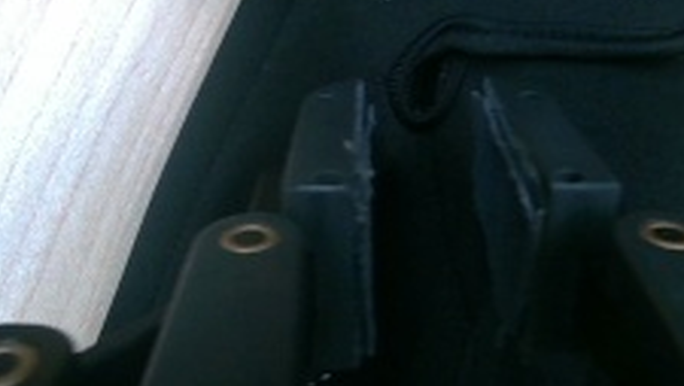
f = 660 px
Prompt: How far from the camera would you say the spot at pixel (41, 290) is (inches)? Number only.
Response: 4.7

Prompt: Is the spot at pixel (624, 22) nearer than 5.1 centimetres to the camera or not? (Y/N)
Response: N

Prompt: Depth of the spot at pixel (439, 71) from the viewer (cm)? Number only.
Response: 9.8

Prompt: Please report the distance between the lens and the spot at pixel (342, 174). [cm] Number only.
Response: 7.5

